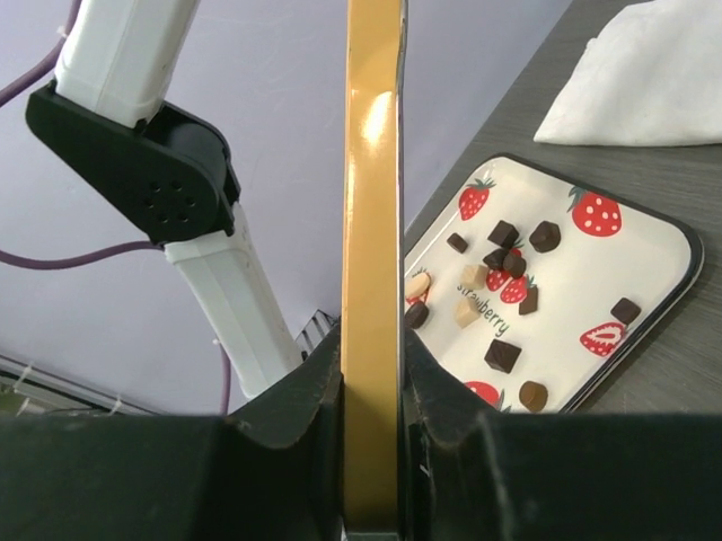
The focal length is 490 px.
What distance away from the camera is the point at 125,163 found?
31.4 centimetres

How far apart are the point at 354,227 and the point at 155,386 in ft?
2.670

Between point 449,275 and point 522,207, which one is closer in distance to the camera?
point 522,207

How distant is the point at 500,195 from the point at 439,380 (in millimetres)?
537

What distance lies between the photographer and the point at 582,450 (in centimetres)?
3.2

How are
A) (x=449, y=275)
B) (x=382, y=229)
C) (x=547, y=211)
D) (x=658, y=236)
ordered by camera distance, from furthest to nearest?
(x=449, y=275) → (x=547, y=211) → (x=658, y=236) → (x=382, y=229)

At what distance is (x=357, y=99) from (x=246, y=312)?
0.332 metres

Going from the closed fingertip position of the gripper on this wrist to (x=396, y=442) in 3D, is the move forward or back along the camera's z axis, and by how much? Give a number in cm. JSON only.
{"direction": "back", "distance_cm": 5.7}

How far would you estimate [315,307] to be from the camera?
854 mm

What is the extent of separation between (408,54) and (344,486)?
75.9 cm

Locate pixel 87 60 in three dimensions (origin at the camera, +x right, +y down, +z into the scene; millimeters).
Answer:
(-159, -123, 290)

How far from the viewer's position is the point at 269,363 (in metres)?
0.447

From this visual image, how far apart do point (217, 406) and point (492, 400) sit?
0.570 metres

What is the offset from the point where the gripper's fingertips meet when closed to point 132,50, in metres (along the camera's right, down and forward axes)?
(-0.137, -0.149, 0.142)

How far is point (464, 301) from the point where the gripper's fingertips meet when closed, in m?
0.398

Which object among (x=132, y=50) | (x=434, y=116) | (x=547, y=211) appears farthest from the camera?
(x=434, y=116)

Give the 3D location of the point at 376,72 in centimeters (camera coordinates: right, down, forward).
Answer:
(0.3, -4.3, 10.5)

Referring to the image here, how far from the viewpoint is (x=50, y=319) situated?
73.0cm

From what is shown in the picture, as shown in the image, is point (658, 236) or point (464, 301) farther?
point (464, 301)

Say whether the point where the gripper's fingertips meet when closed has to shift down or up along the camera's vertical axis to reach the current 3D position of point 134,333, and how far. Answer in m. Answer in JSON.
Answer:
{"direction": "down", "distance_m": 0.078}

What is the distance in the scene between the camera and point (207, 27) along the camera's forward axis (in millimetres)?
658

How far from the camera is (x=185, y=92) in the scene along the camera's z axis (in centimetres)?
67.9

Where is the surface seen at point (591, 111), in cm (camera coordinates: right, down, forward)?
(25.2, -17.4, 52.2)

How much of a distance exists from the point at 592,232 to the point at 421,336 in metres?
0.226

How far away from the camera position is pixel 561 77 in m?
0.636

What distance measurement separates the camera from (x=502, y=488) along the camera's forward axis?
3.1 cm

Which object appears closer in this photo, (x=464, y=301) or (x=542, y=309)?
(x=542, y=309)
